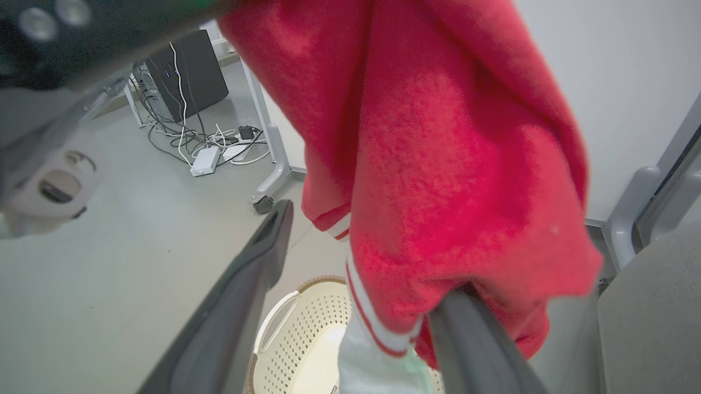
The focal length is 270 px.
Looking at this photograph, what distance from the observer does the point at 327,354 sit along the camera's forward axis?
522mm

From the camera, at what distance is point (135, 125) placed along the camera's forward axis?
5.817 ft

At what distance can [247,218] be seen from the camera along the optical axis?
2.935ft

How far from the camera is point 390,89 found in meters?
0.065

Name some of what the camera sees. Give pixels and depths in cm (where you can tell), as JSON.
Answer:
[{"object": "hanging cloth", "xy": [438, 137]}, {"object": "basket", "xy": [306, 328], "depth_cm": 51.1}]

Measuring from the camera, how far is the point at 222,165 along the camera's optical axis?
120.1 cm

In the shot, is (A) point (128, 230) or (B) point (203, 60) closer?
(A) point (128, 230)

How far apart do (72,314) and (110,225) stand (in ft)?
1.251

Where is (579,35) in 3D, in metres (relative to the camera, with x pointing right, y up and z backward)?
(0.401, 0.279, -0.441)

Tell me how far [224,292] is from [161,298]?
0.804 metres

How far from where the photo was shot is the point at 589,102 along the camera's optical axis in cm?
49.3

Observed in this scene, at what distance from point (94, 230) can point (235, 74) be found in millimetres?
2086

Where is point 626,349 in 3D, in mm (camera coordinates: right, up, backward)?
(363, -202, -324)

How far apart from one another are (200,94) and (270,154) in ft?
3.547

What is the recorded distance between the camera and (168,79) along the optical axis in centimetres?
155.4

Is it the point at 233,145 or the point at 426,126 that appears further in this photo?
the point at 233,145

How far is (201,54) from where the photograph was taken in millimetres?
1830

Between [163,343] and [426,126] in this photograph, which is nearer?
[426,126]
